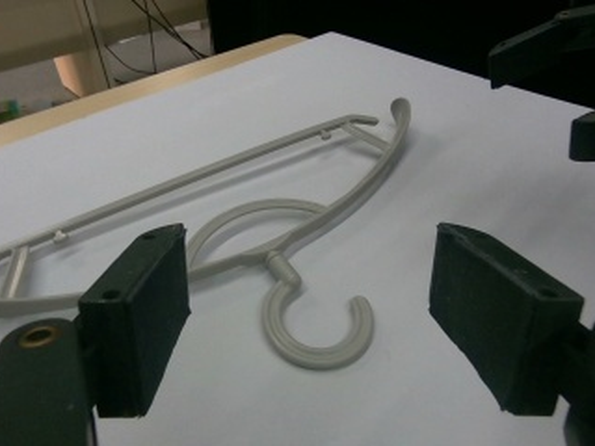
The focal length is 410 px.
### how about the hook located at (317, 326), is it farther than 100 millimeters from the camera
Yep.

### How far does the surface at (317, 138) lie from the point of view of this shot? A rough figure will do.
Around 394 millimeters.

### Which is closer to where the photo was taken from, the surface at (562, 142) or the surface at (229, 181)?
The surface at (229, 181).

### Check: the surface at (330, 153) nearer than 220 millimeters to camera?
Nope.

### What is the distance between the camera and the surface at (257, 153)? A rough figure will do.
Around 349 millimeters.

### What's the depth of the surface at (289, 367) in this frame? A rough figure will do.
Around 219 millimeters.

